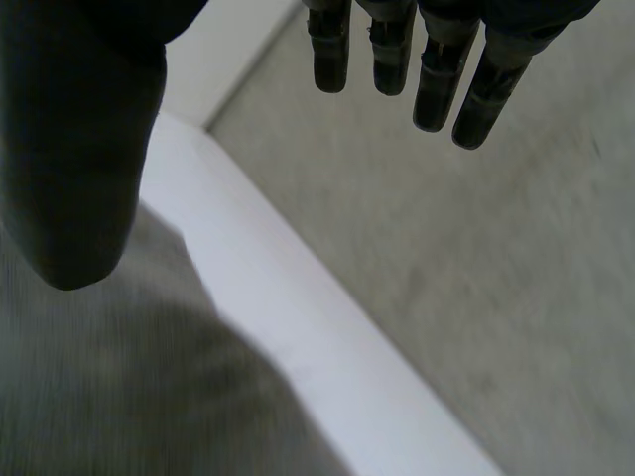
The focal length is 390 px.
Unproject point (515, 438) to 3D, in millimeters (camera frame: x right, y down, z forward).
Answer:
(287, 291, 552)

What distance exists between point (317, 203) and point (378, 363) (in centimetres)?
32.6

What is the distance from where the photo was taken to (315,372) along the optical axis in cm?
43.5

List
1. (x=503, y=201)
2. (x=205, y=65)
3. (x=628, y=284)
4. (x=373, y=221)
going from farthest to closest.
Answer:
(x=205, y=65), (x=373, y=221), (x=503, y=201), (x=628, y=284)

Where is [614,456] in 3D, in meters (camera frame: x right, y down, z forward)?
(0.386, 0.285, 0.499)

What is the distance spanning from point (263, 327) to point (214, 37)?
0.623 m

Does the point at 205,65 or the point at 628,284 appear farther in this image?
the point at 205,65

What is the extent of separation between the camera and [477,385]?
1.918 ft

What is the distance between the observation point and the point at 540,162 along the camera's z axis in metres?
0.584

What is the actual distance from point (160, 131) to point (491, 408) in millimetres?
703

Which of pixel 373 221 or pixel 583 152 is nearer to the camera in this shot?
pixel 583 152

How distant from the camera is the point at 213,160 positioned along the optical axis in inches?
30.69

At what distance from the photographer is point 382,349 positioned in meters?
0.612

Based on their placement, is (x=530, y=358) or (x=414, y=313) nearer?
(x=530, y=358)

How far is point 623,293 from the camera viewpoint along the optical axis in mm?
516

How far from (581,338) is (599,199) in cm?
19.5

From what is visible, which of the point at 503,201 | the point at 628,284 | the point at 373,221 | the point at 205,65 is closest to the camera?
the point at 628,284

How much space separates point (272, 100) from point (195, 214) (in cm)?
41.7

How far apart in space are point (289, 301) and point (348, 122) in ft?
1.283

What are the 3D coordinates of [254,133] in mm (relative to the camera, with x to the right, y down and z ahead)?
(-131, -224, 862)

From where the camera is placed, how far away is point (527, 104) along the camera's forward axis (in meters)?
0.603

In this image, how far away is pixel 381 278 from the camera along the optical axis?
0.679 m

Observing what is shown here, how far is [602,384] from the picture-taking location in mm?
513
